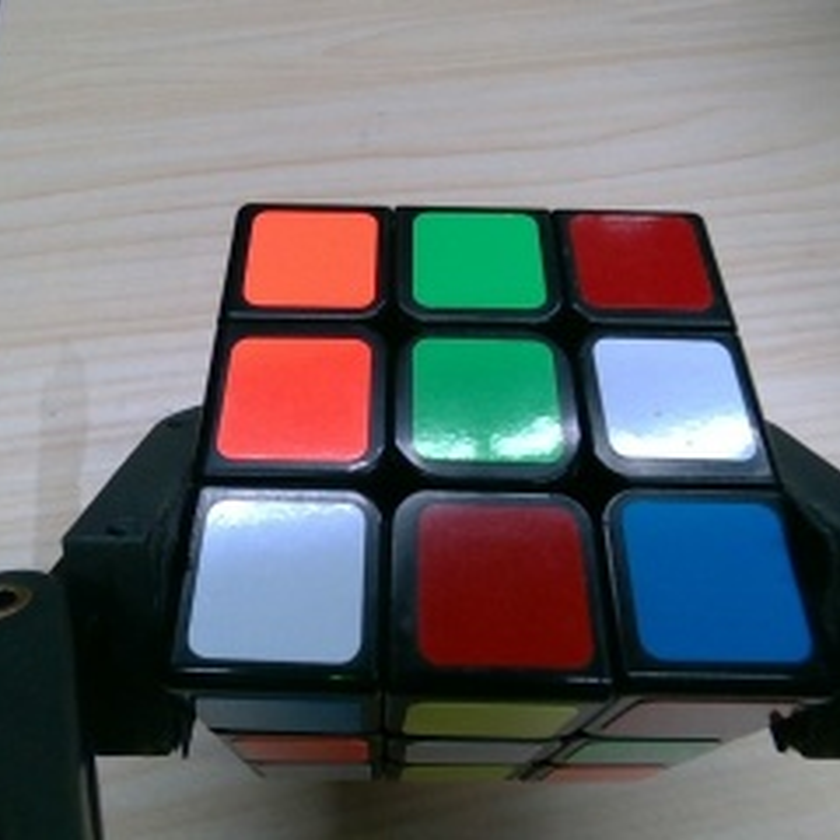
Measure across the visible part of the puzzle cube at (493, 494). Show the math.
Real size ~ 5.2 cm
Edge pixels: (189, 490), (781, 498)
Size in pixels = sqrt((781 - 189)**2 + (498 - 490)**2) = 592 px
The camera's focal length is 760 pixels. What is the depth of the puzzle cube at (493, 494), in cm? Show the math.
Depth = focal length * real size / size in pixels = 760 * 5.2 / 592 = 6.7 cm
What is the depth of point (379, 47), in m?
0.238
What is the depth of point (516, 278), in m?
0.075
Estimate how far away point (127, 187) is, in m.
0.204
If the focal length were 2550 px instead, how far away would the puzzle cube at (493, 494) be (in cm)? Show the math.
Depth = focal length * real size / size in pixels = 2550 * 5.2 / 592 = 22.4 cm
